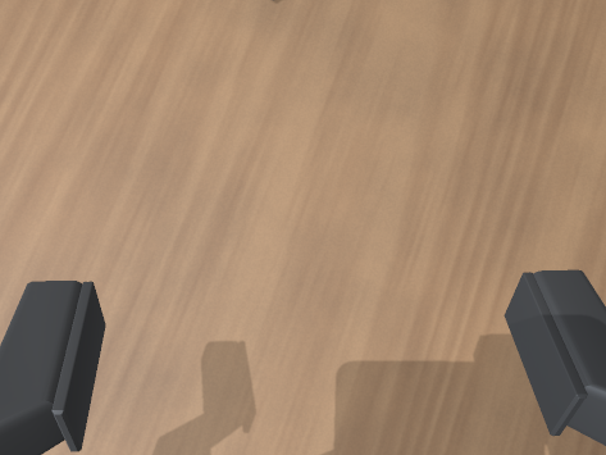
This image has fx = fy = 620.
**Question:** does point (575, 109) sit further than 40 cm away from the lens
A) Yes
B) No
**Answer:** B

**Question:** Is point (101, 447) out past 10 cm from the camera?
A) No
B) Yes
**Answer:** B

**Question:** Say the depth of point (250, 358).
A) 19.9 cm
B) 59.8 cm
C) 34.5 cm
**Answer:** A

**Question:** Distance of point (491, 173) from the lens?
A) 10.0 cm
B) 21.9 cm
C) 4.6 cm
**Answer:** B

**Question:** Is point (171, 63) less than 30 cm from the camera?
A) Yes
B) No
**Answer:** A

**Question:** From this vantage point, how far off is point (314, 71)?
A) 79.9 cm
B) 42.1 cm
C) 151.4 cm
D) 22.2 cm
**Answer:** D

